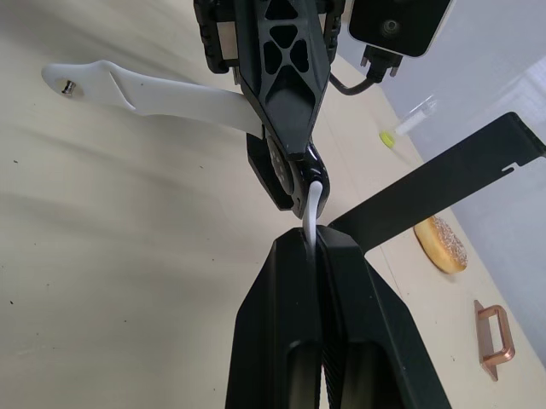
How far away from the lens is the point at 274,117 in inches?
3.84

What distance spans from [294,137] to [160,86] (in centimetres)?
4.7

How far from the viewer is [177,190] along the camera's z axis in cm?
21.7

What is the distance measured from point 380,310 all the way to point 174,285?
138mm

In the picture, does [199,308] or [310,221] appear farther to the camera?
[199,308]

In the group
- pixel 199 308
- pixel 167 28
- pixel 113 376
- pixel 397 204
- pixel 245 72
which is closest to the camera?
pixel 245 72

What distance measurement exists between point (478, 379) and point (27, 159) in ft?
1.48

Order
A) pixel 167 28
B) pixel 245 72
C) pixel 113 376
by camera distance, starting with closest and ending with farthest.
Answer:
1. pixel 245 72
2. pixel 113 376
3. pixel 167 28

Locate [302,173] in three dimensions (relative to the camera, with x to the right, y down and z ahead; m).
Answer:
(0.009, -0.008, 0.099)

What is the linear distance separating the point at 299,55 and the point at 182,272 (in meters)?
0.13

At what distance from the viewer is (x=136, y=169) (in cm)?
20.4

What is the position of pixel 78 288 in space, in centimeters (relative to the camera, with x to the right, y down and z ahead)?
(-8.6, 3.9, 14.7)

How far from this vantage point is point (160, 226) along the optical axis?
0.633ft

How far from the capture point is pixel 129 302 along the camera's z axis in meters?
0.16

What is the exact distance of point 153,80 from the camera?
107 millimetres

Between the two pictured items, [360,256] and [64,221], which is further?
[64,221]

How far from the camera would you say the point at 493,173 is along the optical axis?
0.23 metres

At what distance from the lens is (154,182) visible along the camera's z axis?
208 mm

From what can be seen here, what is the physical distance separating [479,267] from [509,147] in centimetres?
48.8

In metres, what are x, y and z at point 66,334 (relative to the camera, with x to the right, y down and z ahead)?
(-0.084, 0.055, 0.135)

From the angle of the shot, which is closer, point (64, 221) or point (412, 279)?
point (64, 221)

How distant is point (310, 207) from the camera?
0.09 meters

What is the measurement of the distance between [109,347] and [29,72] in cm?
16.4
